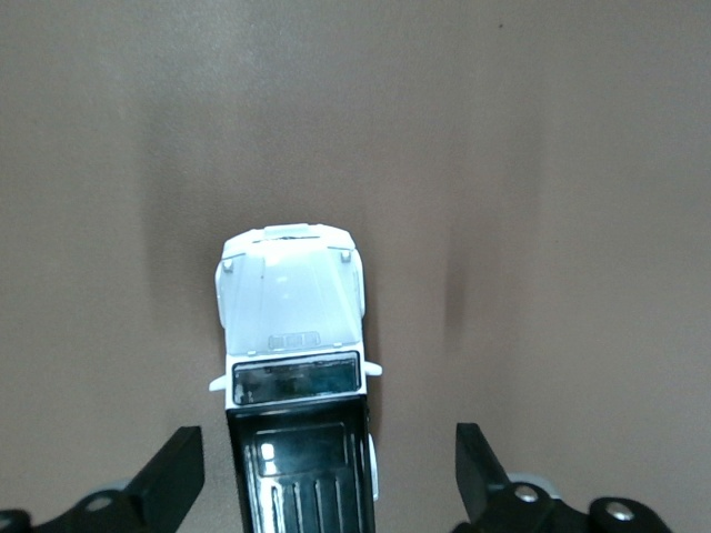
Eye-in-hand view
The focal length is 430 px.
- distant one of pixel (431, 381), pixel (244, 468): pixel (431, 381)
- pixel (66, 131) distance to camera (m): 0.153
- closer: pixel (567, 425) or the jeep at (291, 322): jeep at (291, 322)
- pixel (326, 32) z-depth (m): 0.157
- pixel (196, 57) depth (m): 0.153
- line length pixel (244, 468) to the jeep at (291, 322) (m): 0.048
